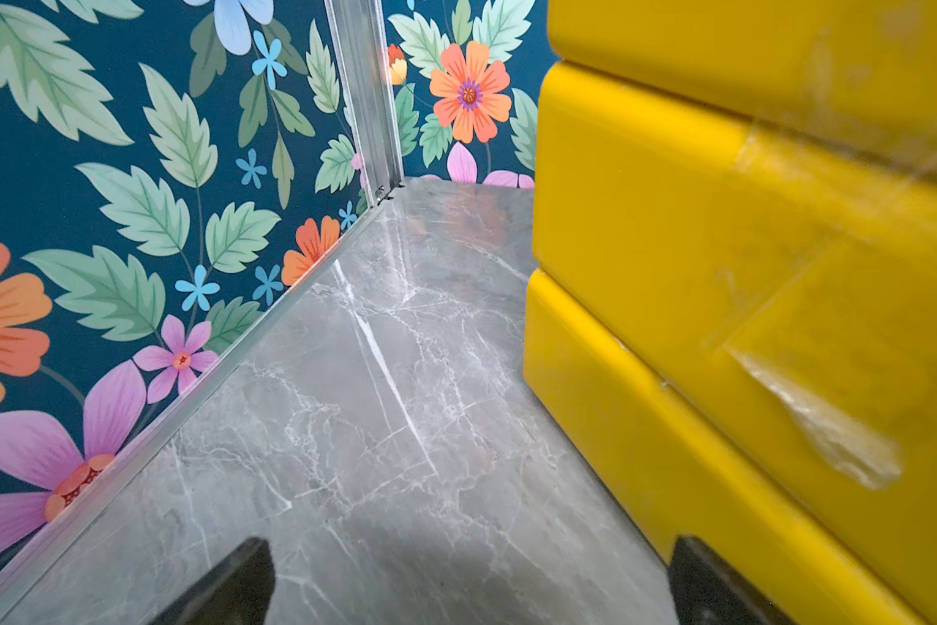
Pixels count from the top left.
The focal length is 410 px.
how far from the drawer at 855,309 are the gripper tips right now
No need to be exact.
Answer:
The gap is 92 millimeters.
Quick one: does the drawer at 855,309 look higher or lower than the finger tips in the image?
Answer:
In the image, the drawer at 855,309 appears higher than the finger tips.
